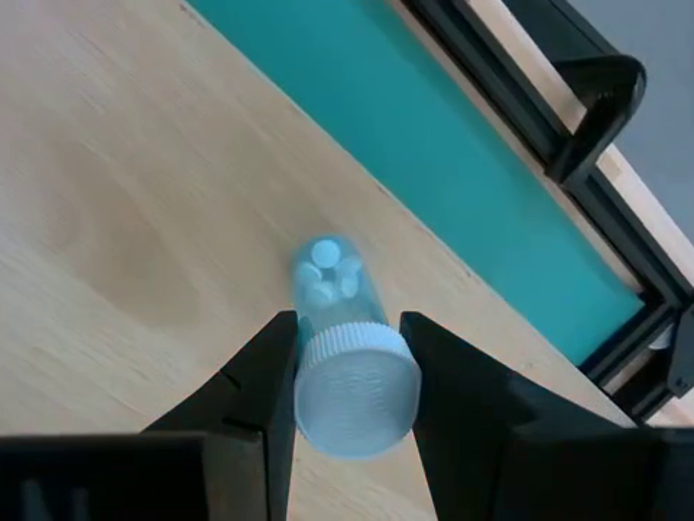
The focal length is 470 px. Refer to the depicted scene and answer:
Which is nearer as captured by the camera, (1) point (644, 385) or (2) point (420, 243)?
(2) point (420, 243)

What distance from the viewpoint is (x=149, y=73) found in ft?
0.41

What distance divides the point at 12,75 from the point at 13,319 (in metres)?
0.07

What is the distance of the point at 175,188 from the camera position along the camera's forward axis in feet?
0.44

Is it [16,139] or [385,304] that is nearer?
[16,139]

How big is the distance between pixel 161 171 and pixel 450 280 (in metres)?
0.10

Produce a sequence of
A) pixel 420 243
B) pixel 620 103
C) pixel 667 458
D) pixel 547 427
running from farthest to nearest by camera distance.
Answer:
pixel 620 103 > pixel 420 243 > pixel 547 427 > pixel 667 458

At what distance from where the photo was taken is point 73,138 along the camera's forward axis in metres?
0.12

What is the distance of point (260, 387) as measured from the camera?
0.07m

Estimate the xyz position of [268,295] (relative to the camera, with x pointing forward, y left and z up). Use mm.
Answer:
(149, 25, -11)

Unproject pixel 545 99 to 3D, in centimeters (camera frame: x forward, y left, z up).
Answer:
(28.8, -11.8, 9.6)

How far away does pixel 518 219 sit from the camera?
31.6 centimetres

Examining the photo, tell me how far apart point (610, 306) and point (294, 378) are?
0.33 m

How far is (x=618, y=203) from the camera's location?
0.31 meters

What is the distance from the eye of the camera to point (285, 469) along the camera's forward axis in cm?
8.0

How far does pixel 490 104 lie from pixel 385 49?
0.237 ft

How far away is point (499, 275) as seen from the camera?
0.33 metres

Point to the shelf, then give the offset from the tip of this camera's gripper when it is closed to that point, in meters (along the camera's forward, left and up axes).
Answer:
(74, 217), offset (0.021, 0.082, 0.031)
